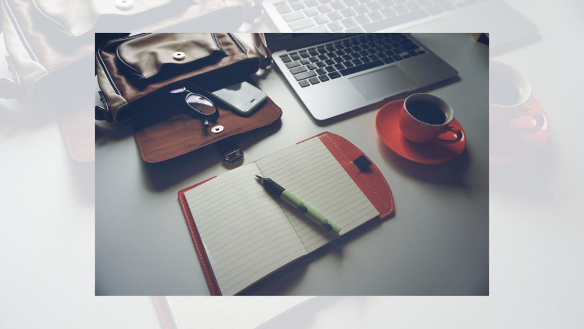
**Is the distance from the camera to the leather bag greater than the distance to the lined notebook page at column 242, row 229?**
Yep.

**The laptop at column 353, row 68 or the red notebook cover: which one is farther away from the camera? Answer in a sentence.**
That would be the laptop.

**What distance separates the leather bag at column 162, row 73 from the laptop at column 353, row 68? Answer in a sentence.**
My estimate is 33.0 cm.

